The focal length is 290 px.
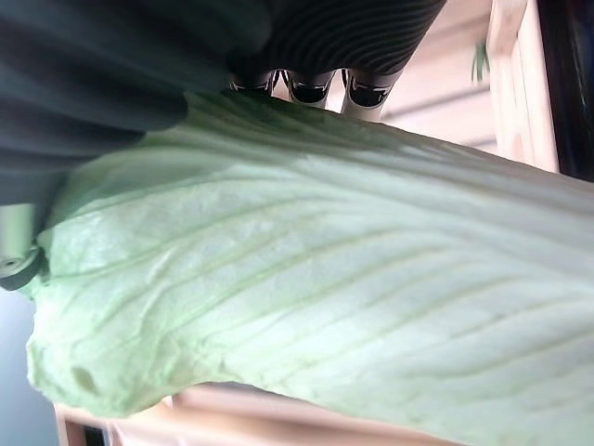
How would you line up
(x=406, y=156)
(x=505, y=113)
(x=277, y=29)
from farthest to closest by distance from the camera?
(x=505, y=113), (x=406, y=156), (x=277, y=29)

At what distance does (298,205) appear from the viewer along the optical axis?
7.3cm

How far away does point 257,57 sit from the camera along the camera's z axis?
0.221ft

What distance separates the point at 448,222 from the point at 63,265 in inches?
4.11

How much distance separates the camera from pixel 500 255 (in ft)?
0.260

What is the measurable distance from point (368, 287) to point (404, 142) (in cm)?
4.3

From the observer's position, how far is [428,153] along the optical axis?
0.091 m

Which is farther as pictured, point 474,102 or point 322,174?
point 474,102

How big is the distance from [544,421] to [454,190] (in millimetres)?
61

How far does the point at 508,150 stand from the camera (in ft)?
1.379

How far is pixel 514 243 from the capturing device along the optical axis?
0.267 ft

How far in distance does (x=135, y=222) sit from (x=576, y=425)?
4.85 inches

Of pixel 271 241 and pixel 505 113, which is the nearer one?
pixel 271 241

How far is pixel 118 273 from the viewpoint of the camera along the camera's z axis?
0.083m

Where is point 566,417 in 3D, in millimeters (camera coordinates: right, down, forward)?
(67, 43, 69)

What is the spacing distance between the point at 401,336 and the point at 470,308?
0.057 feet

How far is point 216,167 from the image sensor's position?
0.075 metres

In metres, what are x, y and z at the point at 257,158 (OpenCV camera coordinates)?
(-0.006, -0.019, 0.073)

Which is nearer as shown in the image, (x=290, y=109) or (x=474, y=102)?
(x=290, y=109)

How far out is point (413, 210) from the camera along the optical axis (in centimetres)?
7.8

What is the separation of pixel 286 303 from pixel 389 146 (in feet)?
0.165

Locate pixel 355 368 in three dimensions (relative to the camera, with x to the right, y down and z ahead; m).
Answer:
(0.018, 0.032, 0.073)

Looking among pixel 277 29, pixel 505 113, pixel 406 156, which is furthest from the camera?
pixel 505 113
